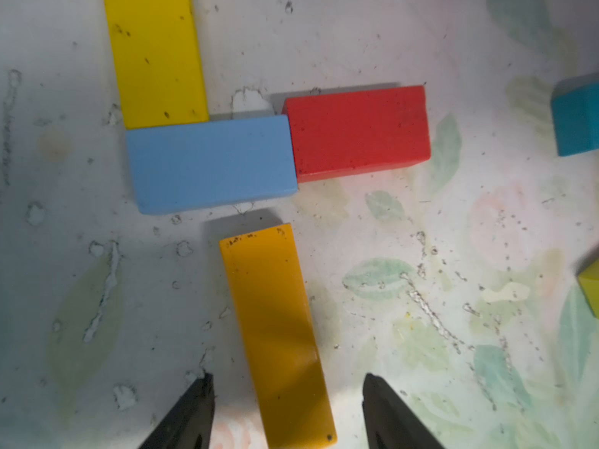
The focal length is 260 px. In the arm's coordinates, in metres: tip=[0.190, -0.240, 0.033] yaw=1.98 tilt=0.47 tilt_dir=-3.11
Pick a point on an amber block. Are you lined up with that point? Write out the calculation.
Amber block: at (275, 328)
Spot straight below the gripper: (289, 374)
Error right in the image ≈ -0.005 m
Error up in the image ≈ 0.016 m
Image right, in the arm's axes = (cos(yaw), sin(yaw)) = (cos(1.98), sin(1.98)) = (-0.398, 0.917)
Image up, in the arm's axes = (-sin(yaw), cos(yaw)) = (-0.917, -0.398)
Move = error right × image right + error up × image up = -0.005 × (-0.398, 0.917) + 0.016 × (-0.917, -0.398) = (-0.013, -0.011) m
Goal = tip + move = (0.190, -0.240) + (-0.013, -0.011) = (0.177, -0.251) m
Length of the move = √((-0.013)² + (-0.011)²) = 0.017 m
Lined up (within 0.02 m)? 0.017 < 0.02, so yes
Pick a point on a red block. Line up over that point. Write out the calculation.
Red block: at (359, 131)
Spot straight below the gripper: (289, 374)
Error right in the image ≈ 0.030 m
Error up in the image ≈ 0.087 m
Image right, in the arm's axes = (cos(yaw), sin(yaw)) = (cos(1.98), sin(1.98)) = (-0.398, 0.917)
Image up, in the arm's axes = (-sin(yaw), cos(yaw)) = (-0.917, -0.398)
Move = error right × image right + error up × image up = 0.030 × (-0.398, 0.917) + 0.087 × (-0.917, -0.398) = (-0.092, -0.007) m
Goal = tip + move = (0.190, -0.240) + (-0.092, -0.007) = (0.098, -0.247) m
Length of the move = √((-0.092)² + (-0.007)²) = 0.092 m
Lined up before the move (within 0.02 m)? 0.092 ≥ 0.02, so no
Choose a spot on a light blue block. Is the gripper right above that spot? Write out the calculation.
Light blue block: at (211, 163)
Spot straight below the gripper: (289, 374)
Error right in the image ≈ -0.028 m
Error up in the image ≈ 0.073 m
Image right, in the arm's axes = (cos(yaw), sin(yaw)) = (cos(1.98), sin(1.98)) = (-0.398, 0.917)
Image up, in the arm's axes = (-sin(yaw), cos(yaw)) = (-0.917, -0.398)
Move = error right × image right + error up × image up = -0.028 × (-0.398, 0.917) + 0.073 × (-0.917, -0.398) = (-0.056, -0.055) m
Goal = tip + move = (0.190, -0.240) + (-0.056, -0.055) = (0.134, -0.295) m
Length of the move = √((-0.056)² + (-0.055)²) = 0.078 m
Lined up (within 0.02 m)? 0.078 ≥ 0.02, so no
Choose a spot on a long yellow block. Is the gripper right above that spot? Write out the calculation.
Long yellow block: at (156, 58)
Spot straight below the gripper: (289, 374)
Error right in the image ≈ -0.046 m
Error up in the image ≈ 0.108 m
Image right, in the arm's axes = (cos(yaw), sin(yaw)) = (cos(1.98), sin(1.98)) = (-0.398, 0.917)
Image up, in the arm's axes = (-sin(yaw), cos(yaw)) = (-0.917, -0.398)
Move = error right × image right + error up × image up = -0.046 × (-0.398, 0.917) + 0.108 × (-0.917, -0.398) = (-0.081, -0.085) m
Goal = tip + move = (0.190, -0.240) + (-0.081, -0.085) = (0.109, -0.325) m
Length of the move = √((-0.081)² + (-0.085)²) = 0.117 m
Lined up (within 0.02 m)? 0.117 ≥ 0.02, so no
